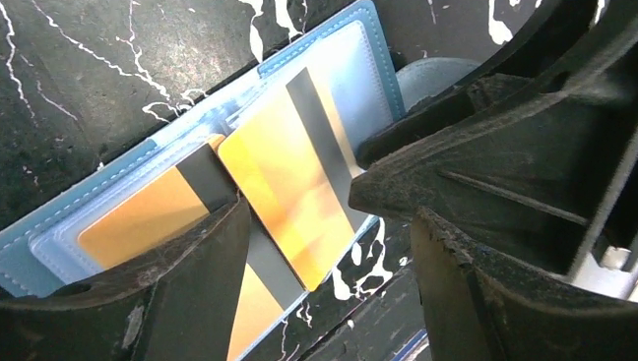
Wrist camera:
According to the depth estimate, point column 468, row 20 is 9 inches from the camera.
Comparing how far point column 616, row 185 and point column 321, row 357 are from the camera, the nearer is point column 616, row 185.
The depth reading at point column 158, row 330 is 3 inches.
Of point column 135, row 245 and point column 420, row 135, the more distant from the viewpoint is point column 420, row 135.
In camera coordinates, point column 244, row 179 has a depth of 6 inches.
